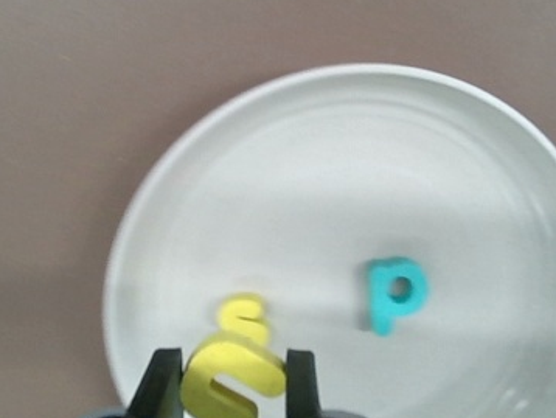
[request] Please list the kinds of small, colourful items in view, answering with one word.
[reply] Letters
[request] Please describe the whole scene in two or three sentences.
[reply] A gripper with dark jaws is holding a yellow letter S above a round white plate on a brown surface. A second yellow letter S and a teal letter P rest on the plate.
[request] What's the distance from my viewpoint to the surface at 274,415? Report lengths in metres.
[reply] about 0.270 meters
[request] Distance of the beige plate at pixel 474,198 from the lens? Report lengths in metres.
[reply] about 0.249 meters
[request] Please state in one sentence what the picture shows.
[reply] The picture shows a gripper holding a yellow letter S over a white plate on which another yellow S and a teal P are lying.
